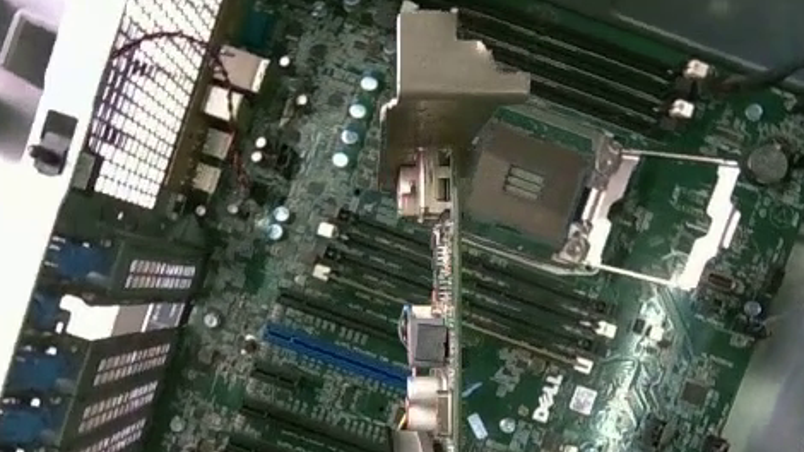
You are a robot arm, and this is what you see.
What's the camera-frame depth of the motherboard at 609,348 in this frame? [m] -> That's 0.350 meters.
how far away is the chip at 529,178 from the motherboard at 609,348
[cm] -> The distance is about 9.7 centimeters.
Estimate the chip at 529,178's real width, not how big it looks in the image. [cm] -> Close to 5.5 centimeters.
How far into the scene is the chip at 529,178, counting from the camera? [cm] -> It's 34.8 centimeters away.
